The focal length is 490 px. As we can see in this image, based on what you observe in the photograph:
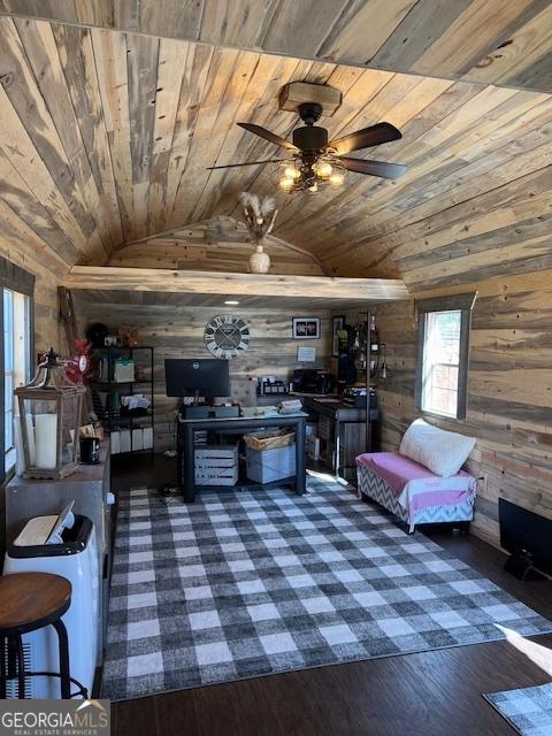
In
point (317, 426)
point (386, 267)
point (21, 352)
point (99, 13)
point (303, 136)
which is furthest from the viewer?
point (317, 426)

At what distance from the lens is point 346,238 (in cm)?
510

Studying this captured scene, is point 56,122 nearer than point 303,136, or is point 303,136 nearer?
point 56,122

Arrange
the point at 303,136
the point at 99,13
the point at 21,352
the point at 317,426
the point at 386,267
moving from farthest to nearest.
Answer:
1. the point at 317,426
2. the point at 386,267
3. the point at 21,352
4. the point at 303,136
5. the point at 99,13

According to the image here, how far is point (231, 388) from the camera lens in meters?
6.81

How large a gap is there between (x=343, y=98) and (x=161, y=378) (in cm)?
462

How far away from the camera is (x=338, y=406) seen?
5.69 metres

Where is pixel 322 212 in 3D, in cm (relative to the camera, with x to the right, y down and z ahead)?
(45, -150, 473)

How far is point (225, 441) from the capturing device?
5.38m

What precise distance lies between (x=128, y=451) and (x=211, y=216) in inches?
122

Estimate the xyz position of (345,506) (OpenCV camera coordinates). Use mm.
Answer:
(677, 1349, 4770)

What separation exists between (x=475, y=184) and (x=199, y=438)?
11.4 feet

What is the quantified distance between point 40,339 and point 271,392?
3.70 m

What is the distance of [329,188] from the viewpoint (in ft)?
13.2

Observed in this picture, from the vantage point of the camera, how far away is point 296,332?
7.02 meters

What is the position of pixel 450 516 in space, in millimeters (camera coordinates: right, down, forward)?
(1474, 1260, 4145)

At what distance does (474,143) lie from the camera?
2793 millimetres

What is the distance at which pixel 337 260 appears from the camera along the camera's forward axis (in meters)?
5.88

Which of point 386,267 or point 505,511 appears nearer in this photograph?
point 505,511

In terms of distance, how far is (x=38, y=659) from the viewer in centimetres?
186

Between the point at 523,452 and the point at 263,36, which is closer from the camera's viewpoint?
the point at 263,36

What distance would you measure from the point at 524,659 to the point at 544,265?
242 cm

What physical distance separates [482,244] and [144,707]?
3552 millimetres
